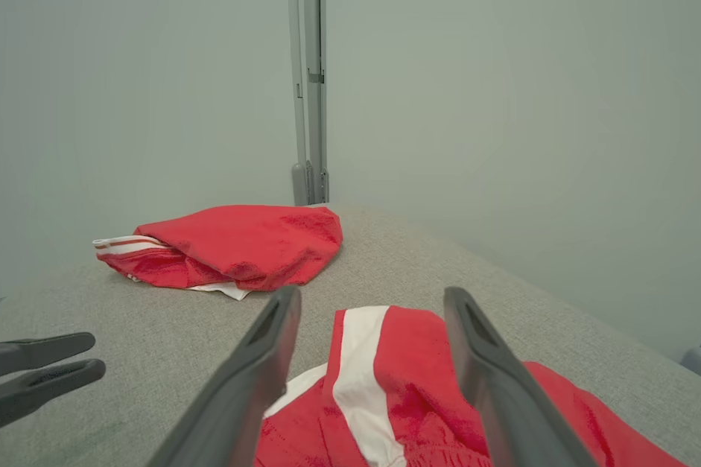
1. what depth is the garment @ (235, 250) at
35 centimeters
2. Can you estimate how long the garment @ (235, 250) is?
24 centimeters
